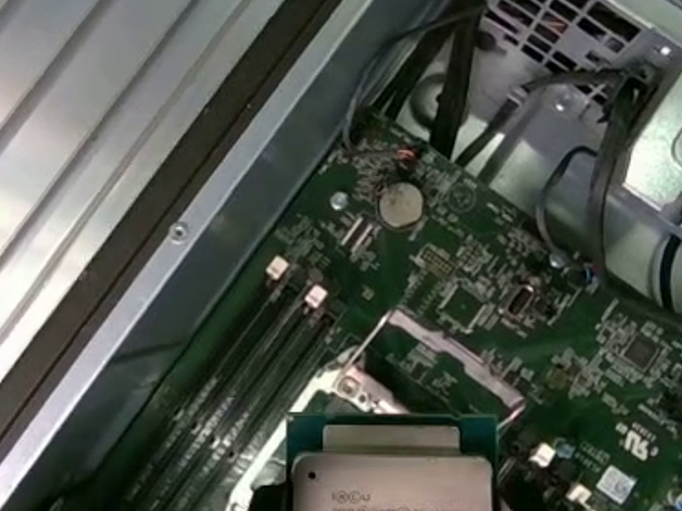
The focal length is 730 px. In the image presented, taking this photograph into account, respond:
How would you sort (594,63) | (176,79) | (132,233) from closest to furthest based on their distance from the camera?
(132,233) → (594,63) → (176,79)

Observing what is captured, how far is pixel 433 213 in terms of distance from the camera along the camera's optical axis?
0.33 m

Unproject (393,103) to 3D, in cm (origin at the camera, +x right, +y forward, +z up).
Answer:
(2.5, 34.4, 7.3)

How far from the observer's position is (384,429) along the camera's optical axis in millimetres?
171

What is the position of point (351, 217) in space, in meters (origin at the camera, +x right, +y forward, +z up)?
(0.005, 0.328, 0.018)

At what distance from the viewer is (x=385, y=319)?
0.32 meters

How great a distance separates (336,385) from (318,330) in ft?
0.08

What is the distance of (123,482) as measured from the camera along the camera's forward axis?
12.82 inches

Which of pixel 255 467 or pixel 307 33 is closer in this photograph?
pixel 307 33

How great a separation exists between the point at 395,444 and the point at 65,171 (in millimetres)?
261

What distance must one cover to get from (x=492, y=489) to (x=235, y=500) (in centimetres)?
19.2

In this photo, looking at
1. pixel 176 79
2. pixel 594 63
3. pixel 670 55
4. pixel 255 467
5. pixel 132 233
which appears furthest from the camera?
pixel 176 79

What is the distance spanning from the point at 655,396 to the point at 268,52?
0.776ft

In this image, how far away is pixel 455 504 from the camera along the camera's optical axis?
15.4cm

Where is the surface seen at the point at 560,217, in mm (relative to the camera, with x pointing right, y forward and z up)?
(100, 334, 18)

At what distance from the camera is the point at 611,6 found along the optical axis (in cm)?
25.2

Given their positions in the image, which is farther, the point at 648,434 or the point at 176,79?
the point at 176,79

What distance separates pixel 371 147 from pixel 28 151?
0.18 m

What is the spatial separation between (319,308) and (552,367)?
10.5 cm

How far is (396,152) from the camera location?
31.9cm

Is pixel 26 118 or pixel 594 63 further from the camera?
pixel 26 118

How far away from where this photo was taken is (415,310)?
0.33m

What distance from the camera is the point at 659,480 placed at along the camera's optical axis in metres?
0.32
